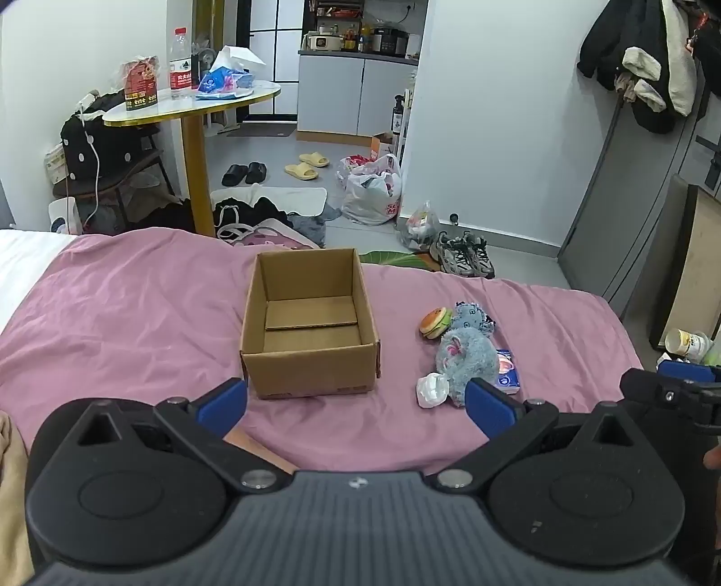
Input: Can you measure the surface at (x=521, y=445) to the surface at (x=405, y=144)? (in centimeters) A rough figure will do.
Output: 157 centimeters.
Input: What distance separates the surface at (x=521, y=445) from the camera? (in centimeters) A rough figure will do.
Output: 7 centimeters.
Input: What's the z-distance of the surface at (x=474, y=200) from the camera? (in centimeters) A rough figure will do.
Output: 148 centimeters.
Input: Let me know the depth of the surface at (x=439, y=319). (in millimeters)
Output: 498 millimeters.
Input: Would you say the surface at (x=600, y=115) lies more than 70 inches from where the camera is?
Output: Nope.
